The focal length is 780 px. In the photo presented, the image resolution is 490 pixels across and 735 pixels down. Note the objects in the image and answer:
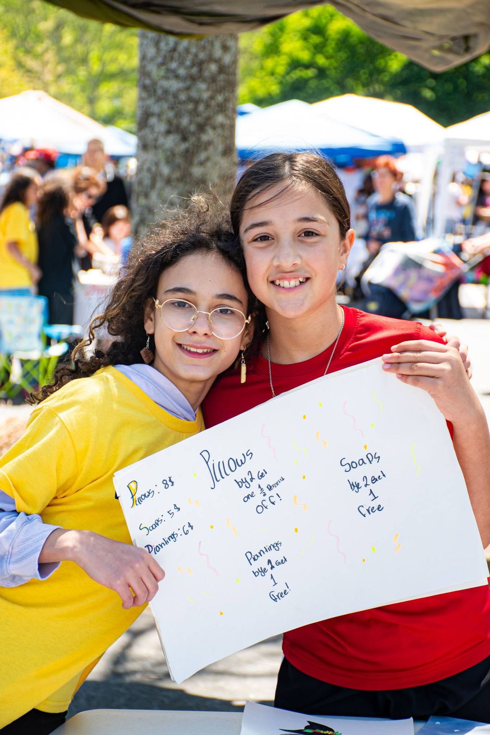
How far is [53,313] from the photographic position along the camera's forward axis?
307 inches

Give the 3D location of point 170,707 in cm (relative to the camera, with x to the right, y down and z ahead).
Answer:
(-28, 130, 298)

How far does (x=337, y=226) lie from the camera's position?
2.07 meters

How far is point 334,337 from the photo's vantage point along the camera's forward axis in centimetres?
206

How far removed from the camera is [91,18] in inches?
112

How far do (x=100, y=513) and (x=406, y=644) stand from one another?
0.80 m

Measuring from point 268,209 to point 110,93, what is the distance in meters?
41.8

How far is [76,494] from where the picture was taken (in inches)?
71.6

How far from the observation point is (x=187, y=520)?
1831 mm

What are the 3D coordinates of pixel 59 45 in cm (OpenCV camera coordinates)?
(-821, -1422, 3462)

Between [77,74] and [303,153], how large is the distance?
39.0m

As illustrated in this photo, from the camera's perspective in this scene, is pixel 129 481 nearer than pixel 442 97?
Yes

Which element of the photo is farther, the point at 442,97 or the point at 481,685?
the point at 442,97

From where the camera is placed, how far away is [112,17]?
279 centimetres

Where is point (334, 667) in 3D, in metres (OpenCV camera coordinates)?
(0.22, 0.75, 1.96)

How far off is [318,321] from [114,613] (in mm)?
884

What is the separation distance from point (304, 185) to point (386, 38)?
129 centimetres

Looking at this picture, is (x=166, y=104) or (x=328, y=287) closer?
(x=328, y=287)

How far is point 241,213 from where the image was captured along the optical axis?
2.10m

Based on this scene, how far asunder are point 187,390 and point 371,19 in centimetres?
165

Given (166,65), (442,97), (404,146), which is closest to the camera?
(166,65)

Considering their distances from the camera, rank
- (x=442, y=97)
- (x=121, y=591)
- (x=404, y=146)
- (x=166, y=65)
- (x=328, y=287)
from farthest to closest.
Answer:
1. (x=442, y=97)
2. (x=404, y=146)
3. (x=166, y=65)
4. (x=328, y=287)
5. (x=121, y=591)

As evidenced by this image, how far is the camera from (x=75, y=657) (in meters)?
1.84
